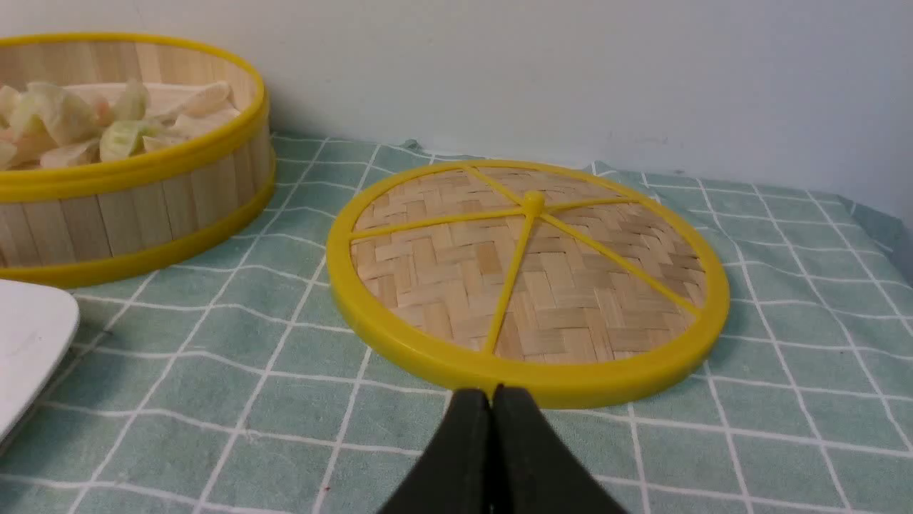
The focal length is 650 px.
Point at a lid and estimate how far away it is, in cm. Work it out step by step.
Location: (528, 285)
Edges: (327, 242), (724, 322)
Size in pixels = sqrt((724 - 327)^2 + (322 - 242)^2) = 405 px
Physical size ≈ 24.7 cm
Distance = focal length * physical size / size in pixels = 650 * 24.7 / 405 = 39.6 cm
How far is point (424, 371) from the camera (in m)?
0.337
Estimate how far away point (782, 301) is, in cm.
42.6
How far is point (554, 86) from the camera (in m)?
0.540
